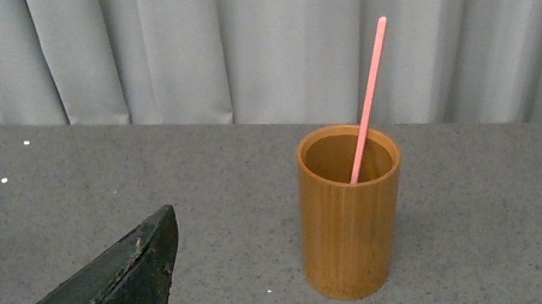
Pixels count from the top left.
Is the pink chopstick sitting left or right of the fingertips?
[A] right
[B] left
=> A
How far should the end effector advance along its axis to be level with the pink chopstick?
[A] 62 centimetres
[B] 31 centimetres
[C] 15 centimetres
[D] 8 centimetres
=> B
